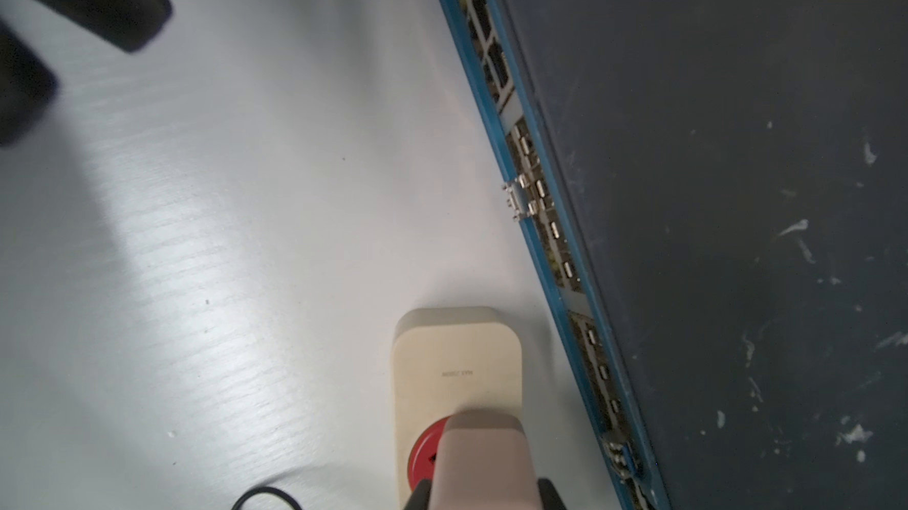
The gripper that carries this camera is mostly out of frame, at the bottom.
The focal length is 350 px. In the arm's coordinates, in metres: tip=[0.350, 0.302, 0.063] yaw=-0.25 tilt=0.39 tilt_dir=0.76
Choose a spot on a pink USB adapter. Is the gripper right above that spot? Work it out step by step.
Pink USB adapter: pixel (487, 475)
Spot straight below the gripper: (485, 496)
Offset right in the picture ≈ -0.002 m
Offset up in the picture ≈ 0.014 m
Picture right, in the arm's axes = (cos(yaw), sin(yaw)) = (cos(-0.25), sin(-0.25)) = (0.969, -0.247)
Picture up, in the arm's axes = (-sin(yaw), cos(yaw)) = (0.247, 0.969)
Move = offset right × picture right + offset up × picture up = -0.002 × (0.969, -0.247) + 0.014 × (0.247, 0.969) = (0.002, 0.014) m
Goal = tip + move = (0.350, 0.302) + (0.002, 0.014) = (0.352, 0.316) m
Distance to move = √(0.002² + 0.014²) = 0.014 m
Lined up (within 0.02 m)? 0.014 < 0.02, so yes
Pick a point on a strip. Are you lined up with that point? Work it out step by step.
Strip: pixel (454, 358)
Spot straight below the gripper: (485, 496)
Offset right in the picture ≈ -0.005 m
Offset up in the picture ≈ 0.030 m
Picture right, in the arm's axes = (cos(yaw), sin(yaw)) = (cos(-0.25), sin(-0.25)) = (0.969, -0.247)
Picture up, in the arm's axes = (-sin(yaw), cos(yaw)) = (0.247, 0.969)
Move = offset right × picture right + offset up × picture up = -0.005 × (0.969, -0.247) + 0.030 × (0.247, 0.969) = (0.003, 0.030) m
Goal = tip + move = (0.350, 0.302) + (0.003, 0.030) = (0.353, 0.332) m
Distance to move = √(0.003² + 0.030²) = 0.030 m
Lined up (within 0.02 m)? 0.030 ≥ 0.02, so no
